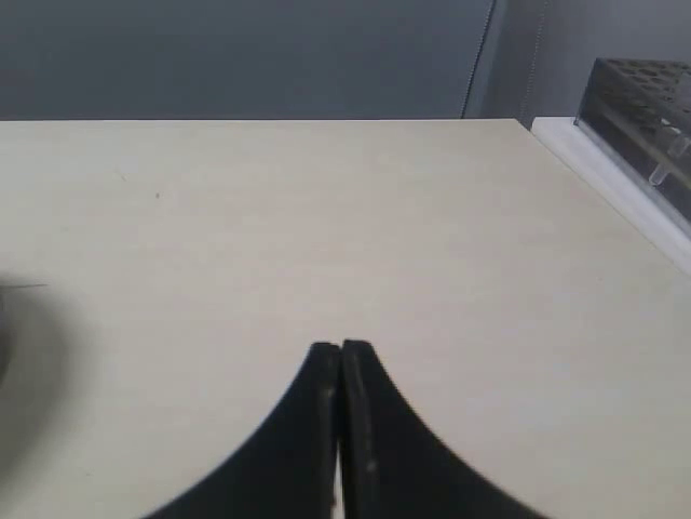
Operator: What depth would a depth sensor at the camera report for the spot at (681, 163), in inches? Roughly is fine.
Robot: 21
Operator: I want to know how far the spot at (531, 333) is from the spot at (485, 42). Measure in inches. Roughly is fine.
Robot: 27
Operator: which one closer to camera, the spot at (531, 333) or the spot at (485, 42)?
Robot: spot at (531, 333)
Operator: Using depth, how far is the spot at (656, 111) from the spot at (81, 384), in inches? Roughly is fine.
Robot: 23
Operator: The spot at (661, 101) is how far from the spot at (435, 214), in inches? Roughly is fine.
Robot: 11
